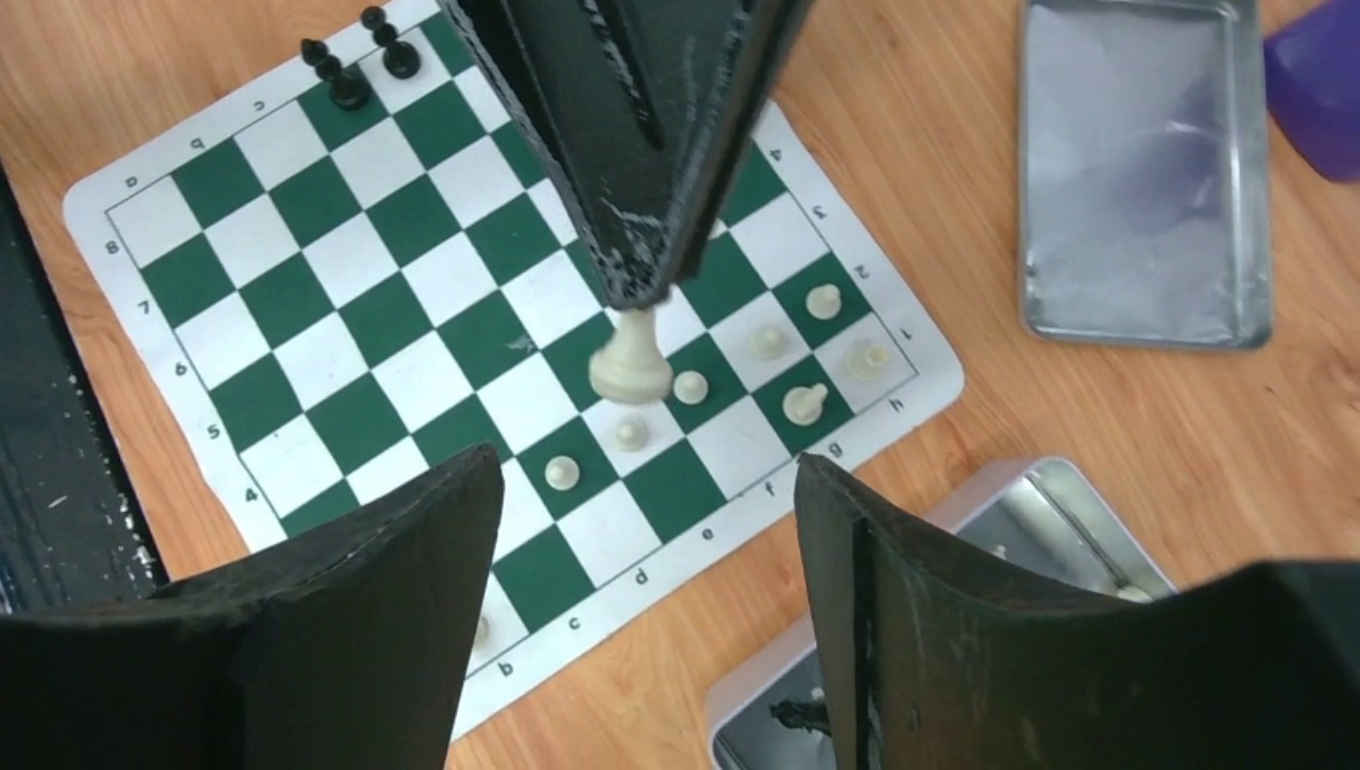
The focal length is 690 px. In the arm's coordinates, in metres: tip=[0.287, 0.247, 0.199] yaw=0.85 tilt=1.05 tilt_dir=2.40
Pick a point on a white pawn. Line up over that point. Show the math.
White pawn: pixel (631, 368)
Where the gripper would land: (652, 483)
Error right in the picture ≈ -0.004 m
Error up in the picture ≈ 0.024 m
Picture right, in the arm's axes = (cos(yaw), sin(yaw)) = (cos(0.85), sin(0.85)) = (0.660, 0.751)
Picture up, in the arm's axes = (-sin(yaw), cos(yaw)) = (-0.751, 0.660)
Move = error right × picture right + error up × picture up = -0.004 × (0.660, 0.751) + 0.024 × (-0.751, 0.660) = (-0.021, 0.013) m
New position = tip + move = (0.287, 0.247) + (-0.021, 0.013) = (0.266, 0.260) m
Length of the move = √((-0.021)² + 0.013²) = 0.025 m
Lined up before the move (within 0.02 m)? 0.025 ≥ 0.02, so no
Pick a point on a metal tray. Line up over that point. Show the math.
Metal tray: pixel (1145, 201)
Where the gripper would land: (652, 483)
Error right in the picture ≈ 0.249 m
Error up in the picture ≈ 0.140 m
Picture right, in the arm's axes = (cos(yaw), sin(yaw)) = (cos(0.85), sin(0.85)) = (0.660, 0.751)
Picture up, in the arm's axes = (-sin(yaw), cos(yaw)) = (-0.751, 0.660)
Move = error right × picture right + error up × picture up = 0.249 × (0.660, 0.751) + 0.140 × (-0.751, 0.660) = (0.059, 0.279) m
New position = tip + move = (0.287, 0.247) + (0.059, 0.279) = (0.346, 0.526) m
Length of the move = √(0.059² + 0.279²) = 0.285 m
Lined up before the move (within 0.02 m)? 0.285 ≥ 0.02, so no
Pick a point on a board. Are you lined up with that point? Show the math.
Board: pixel (332, 252)
Where the gripper would land: (652, 483)
Error right in the picture ≈ -0.161 m
Error up in the picture ≈ 0.115 m
Picture right, in the arm's axes = (cos(yaw), sin(yaw)) = (cos(0.85), sin(0.85)) = (0.660, 0.751)
Picture up, in the arm's axes = (-sin(yaw), cos(yaw)) = (-0.751, 0.660)
Move = error right × picture right + error up × picture up = -0.161 × (0.660, 0.751) + 0.115 × (-0.751, 0.660) = (-0.193, -0.045) m
New position = tip + move = (0.287, 0.247) + (-0.193, -0.045) = (0.094, 0.202) m
Length of the move = √((-0.193)² + (-0.045)²) = 0.198 m
Lined up (within 0.02 m)? 0.198 ≥ 0.02, so no
